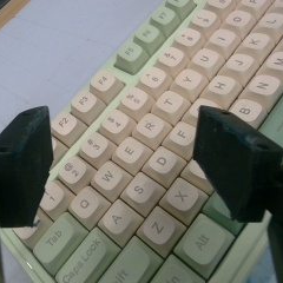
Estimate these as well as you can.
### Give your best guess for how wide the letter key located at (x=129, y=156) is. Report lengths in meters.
0.017m, roughly.

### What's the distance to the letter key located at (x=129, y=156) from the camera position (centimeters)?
Depth: 14.2cm.

